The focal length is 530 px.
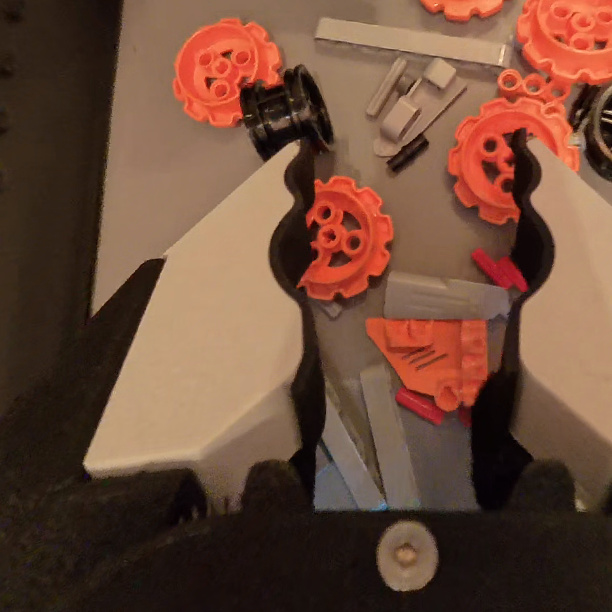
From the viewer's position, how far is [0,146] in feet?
0.665

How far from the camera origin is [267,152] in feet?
0.545

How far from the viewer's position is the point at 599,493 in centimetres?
6.7

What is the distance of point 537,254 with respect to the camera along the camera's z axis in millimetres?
95

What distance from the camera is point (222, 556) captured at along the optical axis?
0.190 feet

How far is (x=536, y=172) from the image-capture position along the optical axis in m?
0.105

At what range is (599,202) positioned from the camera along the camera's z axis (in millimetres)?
93

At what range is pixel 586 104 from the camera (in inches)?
5.80

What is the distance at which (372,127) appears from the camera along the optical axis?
177mm
